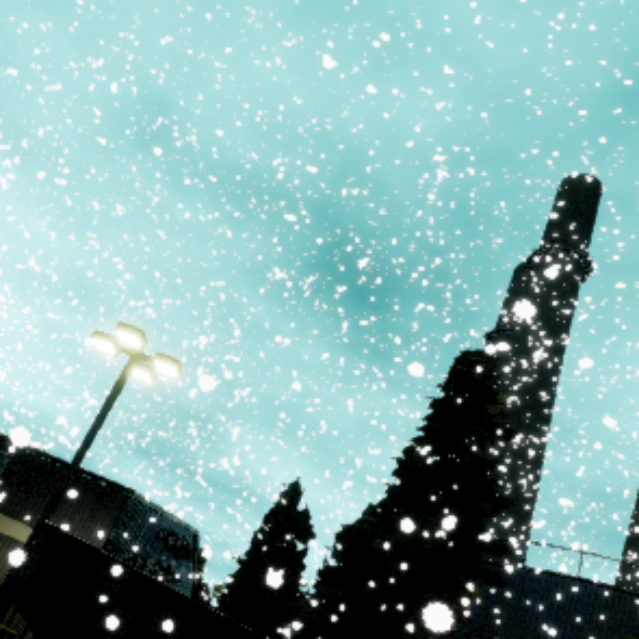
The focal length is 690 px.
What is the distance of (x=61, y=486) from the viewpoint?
1495cm

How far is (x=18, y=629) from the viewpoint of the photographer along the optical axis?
17.3m

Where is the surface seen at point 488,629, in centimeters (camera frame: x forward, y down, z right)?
(2789, 1235, 640)

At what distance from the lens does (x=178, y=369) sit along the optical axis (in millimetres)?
16923

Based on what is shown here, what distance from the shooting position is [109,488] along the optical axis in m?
19.7

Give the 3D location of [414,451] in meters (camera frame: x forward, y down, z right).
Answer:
(26.99, 5.19, 3.37)

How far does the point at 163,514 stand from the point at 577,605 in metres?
15.8

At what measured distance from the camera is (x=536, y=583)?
28.2 m

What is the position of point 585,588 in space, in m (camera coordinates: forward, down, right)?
(27.53, 10.31, 9.70)

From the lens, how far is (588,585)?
27554mm

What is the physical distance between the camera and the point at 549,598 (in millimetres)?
27647

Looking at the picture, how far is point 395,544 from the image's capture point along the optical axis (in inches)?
988

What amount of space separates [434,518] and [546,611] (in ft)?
19.8

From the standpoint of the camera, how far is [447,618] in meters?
3.61
